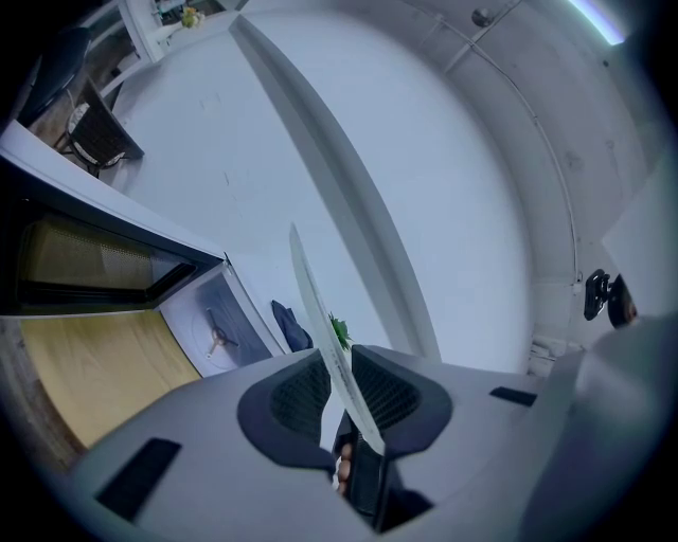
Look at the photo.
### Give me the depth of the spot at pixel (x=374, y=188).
Around 23.8in.

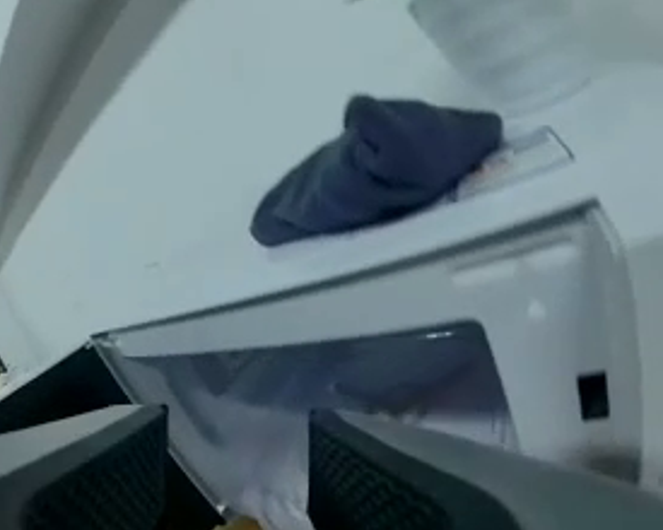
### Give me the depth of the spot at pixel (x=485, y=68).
Around 8.7in.

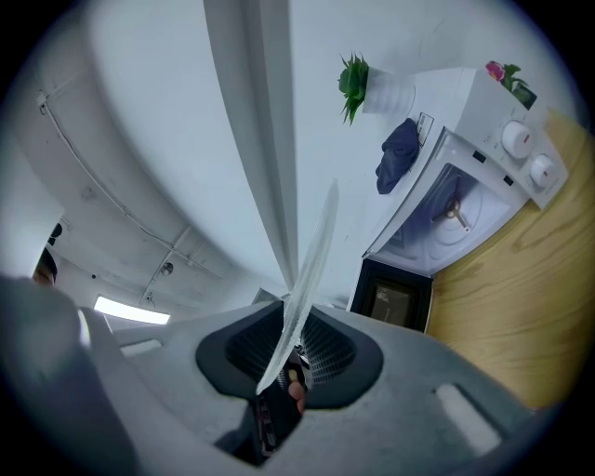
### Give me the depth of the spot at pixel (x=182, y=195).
Around 40.3in.

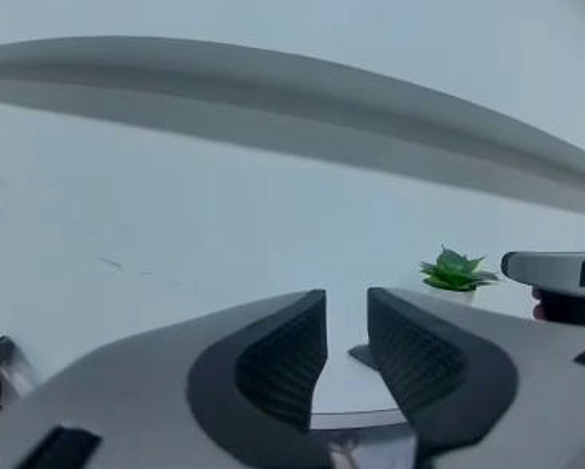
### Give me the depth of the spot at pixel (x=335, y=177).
Around 20.7in.

